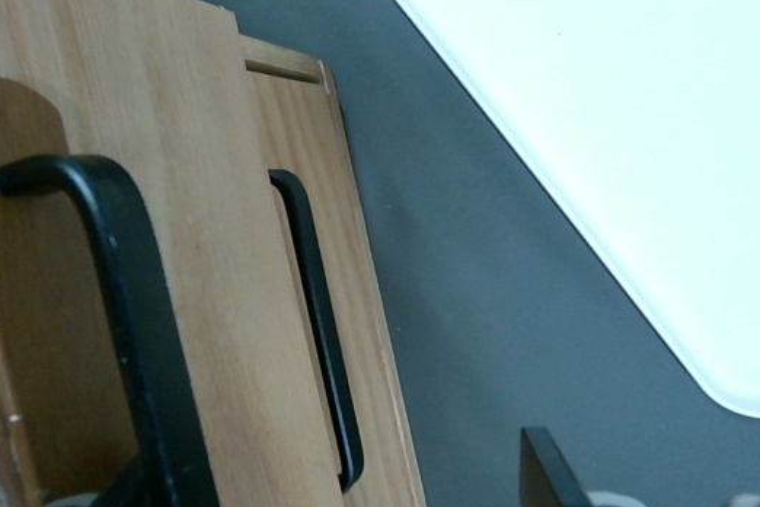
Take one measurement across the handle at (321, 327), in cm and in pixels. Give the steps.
Actual span ~ 16.0 cm
Opposite edges: (285, 169), (356, 480)
Apparent span = sqrt((356 - 285)**2 + (480 - 169)**2) = 319 px
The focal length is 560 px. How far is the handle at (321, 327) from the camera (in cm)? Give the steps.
Depth = focal length * actual span / apparent span = 560 * 16.0 / 319 = 28.1 cm
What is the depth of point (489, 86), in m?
0.352
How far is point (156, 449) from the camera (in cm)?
11.3
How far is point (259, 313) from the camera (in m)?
0.207
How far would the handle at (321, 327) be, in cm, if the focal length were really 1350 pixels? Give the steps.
Depth = focal length * actual span / apparent span = 1350 * 16.0 / 319 = 67.7 cm
